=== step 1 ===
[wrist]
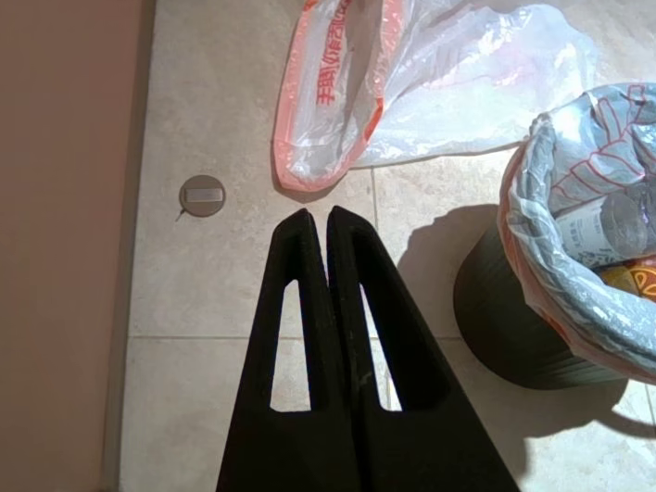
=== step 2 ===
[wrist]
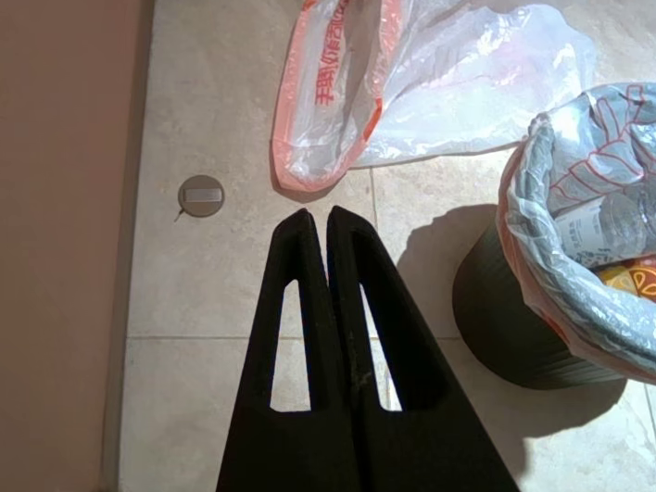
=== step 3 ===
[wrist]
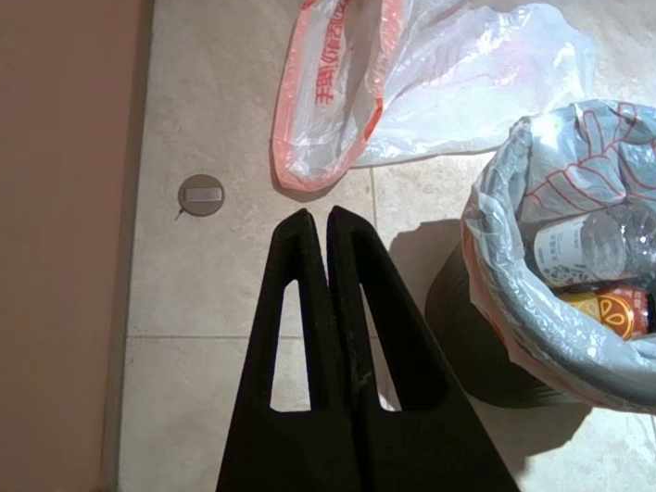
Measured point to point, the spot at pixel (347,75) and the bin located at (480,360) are 16 inches apart.
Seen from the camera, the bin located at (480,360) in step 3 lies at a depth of 26 inches.
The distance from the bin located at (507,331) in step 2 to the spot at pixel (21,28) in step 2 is 20 inches.
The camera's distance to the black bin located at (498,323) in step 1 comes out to 25 inches.
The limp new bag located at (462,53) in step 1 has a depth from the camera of 34 inches.
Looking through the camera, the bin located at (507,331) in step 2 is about 25 inches away.
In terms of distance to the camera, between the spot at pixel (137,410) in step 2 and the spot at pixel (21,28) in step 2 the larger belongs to the spot at pixel (137,410) in step 2.
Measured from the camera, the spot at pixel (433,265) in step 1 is 31 inches away.
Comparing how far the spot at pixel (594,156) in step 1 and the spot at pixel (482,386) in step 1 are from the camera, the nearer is the spot at pixel (594,156) in step 1.
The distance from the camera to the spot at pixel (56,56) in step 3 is 19 inches.
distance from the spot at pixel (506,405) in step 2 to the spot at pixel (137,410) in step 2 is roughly 17 inches
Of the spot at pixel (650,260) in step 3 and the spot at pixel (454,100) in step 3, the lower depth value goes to the spot at pixel (650,260) in step 3.
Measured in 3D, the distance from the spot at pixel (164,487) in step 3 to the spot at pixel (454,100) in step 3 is 24 inches.
